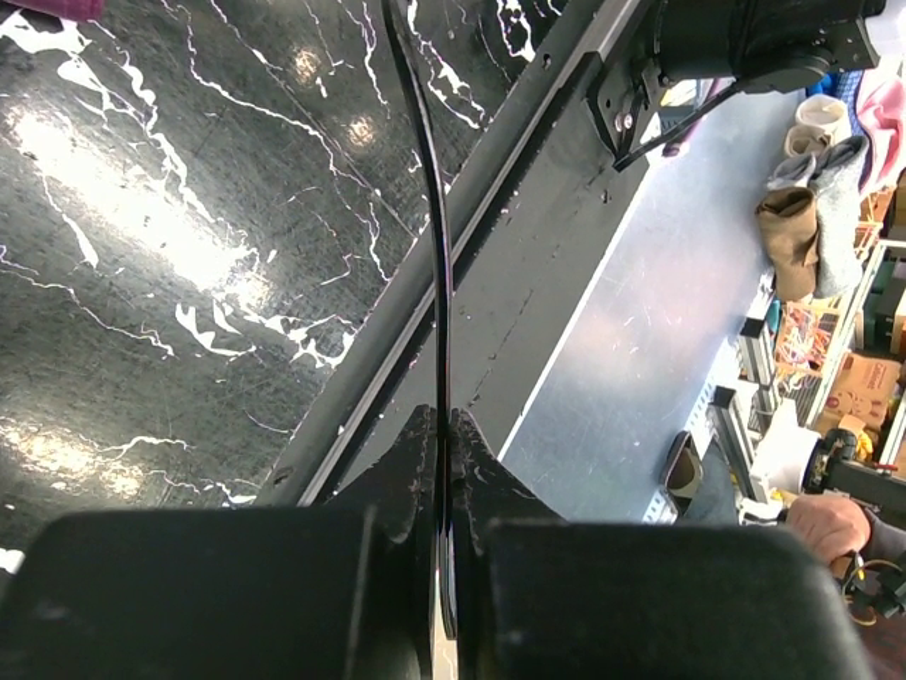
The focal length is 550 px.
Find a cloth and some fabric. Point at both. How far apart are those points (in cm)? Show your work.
Cloth: at (787, 218), depth ≈ 69.0 cm
Fabric: at (835, 180), depth ≈ 67.5 cm
Difference in the image plane ≈ 6.8 cm
Depth difference = 69.0 − 67.5 = 1.5 cm
Straight-line distance = √(difference in the image plane² + depth difference²) = √(6.8² + 1.5²) = 7.0 cm
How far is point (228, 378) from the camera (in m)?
0.24
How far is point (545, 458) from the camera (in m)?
0.46
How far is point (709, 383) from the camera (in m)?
0.71
